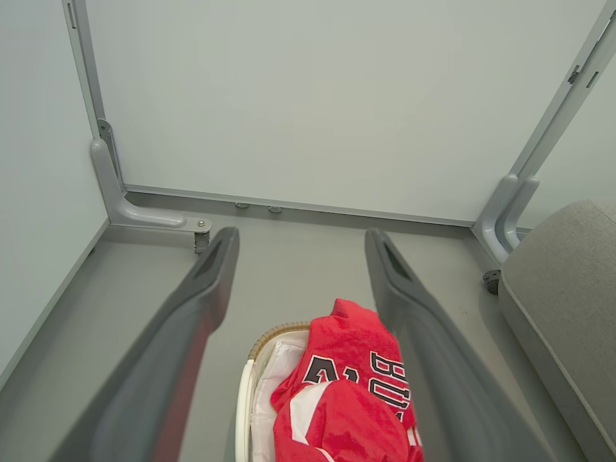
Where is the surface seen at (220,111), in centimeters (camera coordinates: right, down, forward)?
(-18.4, -25.4, 64.6)

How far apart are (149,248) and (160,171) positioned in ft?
0.606

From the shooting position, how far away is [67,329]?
21.10 inches

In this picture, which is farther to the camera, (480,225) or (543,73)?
(480,225)

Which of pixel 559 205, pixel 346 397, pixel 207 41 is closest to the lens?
pixel 346 397

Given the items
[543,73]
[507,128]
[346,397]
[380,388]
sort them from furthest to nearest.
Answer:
[507,128] > [543,73] > [380,388] > [346,397]

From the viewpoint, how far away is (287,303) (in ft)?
2.187

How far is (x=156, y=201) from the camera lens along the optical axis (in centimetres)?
79.8

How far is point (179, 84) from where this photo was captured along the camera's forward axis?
60.3 centimetres

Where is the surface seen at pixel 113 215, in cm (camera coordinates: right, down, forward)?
(-40.7, -3.2, 63.2)

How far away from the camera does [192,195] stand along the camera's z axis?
77.7cm

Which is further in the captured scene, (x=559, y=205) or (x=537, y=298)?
(x=559, y=205)

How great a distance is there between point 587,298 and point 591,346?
0.073 m

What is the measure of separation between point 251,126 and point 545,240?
620mm

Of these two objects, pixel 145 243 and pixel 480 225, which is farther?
pixel 480 225

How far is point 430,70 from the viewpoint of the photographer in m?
0.630

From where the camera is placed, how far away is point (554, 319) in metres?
0.546

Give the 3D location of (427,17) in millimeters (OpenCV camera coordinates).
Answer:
(223, -397, 566)

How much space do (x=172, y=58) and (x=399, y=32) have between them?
43.4 cm

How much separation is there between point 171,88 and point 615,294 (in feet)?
2.734

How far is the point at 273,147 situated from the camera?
710 millimetres

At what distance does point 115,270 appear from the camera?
0.647m

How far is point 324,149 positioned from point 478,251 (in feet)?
1.803
